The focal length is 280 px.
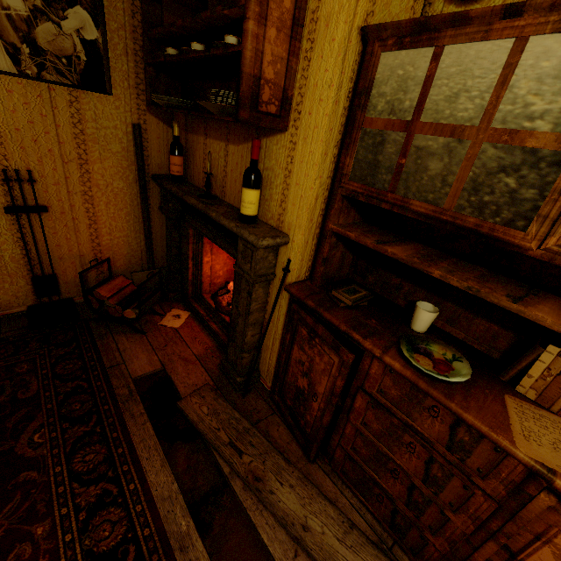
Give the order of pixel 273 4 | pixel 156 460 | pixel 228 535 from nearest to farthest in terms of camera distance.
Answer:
pixel 273 4
pixel 228 535
pixel 156 460

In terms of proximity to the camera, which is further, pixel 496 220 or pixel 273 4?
pixel 273 4

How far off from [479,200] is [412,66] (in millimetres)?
590

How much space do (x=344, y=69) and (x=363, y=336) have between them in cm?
122

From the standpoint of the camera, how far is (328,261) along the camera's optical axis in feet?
5.60

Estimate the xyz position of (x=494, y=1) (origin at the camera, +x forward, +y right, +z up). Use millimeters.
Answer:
(1220, 932, 1214)

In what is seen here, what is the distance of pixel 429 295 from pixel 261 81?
4.55ft

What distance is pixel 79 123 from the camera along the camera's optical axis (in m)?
2.15

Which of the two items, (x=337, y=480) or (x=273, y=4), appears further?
(x=337, y=480)

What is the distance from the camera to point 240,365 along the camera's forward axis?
6.82ft

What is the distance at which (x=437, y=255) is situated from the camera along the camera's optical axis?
53.6 inches

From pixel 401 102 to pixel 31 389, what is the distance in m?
2.68

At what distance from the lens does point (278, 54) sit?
1.30m

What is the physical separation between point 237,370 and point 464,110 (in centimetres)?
196

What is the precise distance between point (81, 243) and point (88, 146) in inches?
32.4

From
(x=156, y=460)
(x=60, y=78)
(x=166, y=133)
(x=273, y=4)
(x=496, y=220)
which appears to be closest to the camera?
(x=496, y=220)

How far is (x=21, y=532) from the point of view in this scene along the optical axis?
1251 millimetres

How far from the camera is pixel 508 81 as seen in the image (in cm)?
87

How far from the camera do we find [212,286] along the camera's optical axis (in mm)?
2992

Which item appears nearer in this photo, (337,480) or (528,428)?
(528,428)

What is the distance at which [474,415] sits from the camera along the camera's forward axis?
3.38 feet

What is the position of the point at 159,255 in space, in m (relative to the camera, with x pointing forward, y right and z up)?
(3.04, -1.32, 0.27)

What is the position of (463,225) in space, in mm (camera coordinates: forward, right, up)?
(1023, 667, 200)
